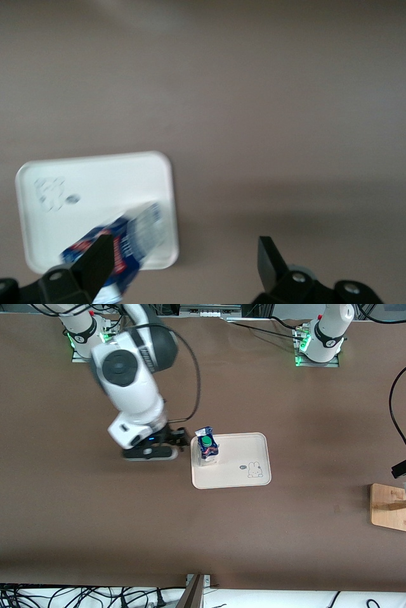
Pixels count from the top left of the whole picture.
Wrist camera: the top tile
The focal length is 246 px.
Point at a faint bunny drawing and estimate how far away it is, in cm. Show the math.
Location: (50, 193)
Endpoints: (49, 178), (51, 209)
Span in the image = √((51 − 49)² + (209 − 178)²) = 31 px
Real span ≈ 6.1 cm
Depth = focal length × real span ÷ span in the image = 246 × 6.1 ÷ 31 = 48.4 cm
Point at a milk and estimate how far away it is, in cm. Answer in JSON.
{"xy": [130, 244], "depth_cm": 31.4}
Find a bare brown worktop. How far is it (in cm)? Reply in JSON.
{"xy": [266, 113], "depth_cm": 43.0}
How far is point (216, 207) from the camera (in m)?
0.45
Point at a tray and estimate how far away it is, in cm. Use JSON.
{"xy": [96, 183], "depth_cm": 46.4}
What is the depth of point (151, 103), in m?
0.45
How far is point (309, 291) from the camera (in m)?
0.10
